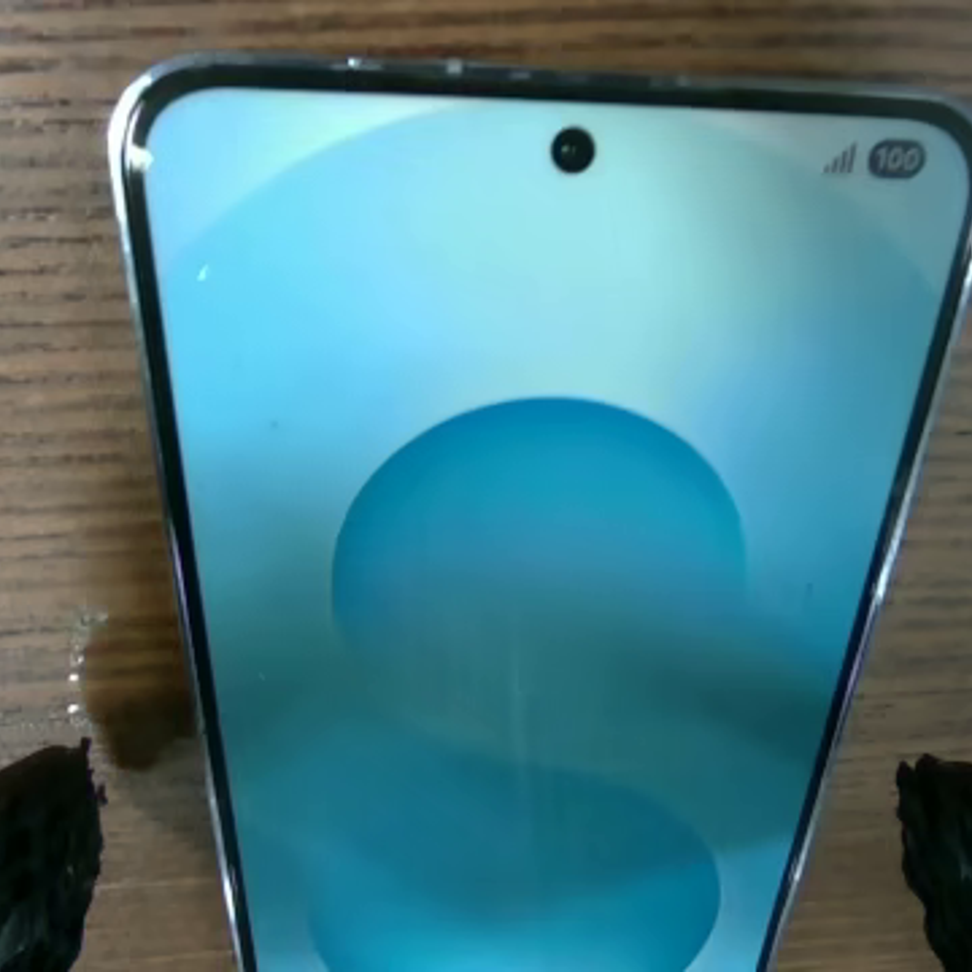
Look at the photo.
(1) How far away does the phone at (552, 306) sit from the point where this was shot?
Solution: roughly 2.9 inches
(2) Estimate the vertical offset, in the gripper's own frame, from the end-effector axis to the phone.
Solution: up by 2.1 inches
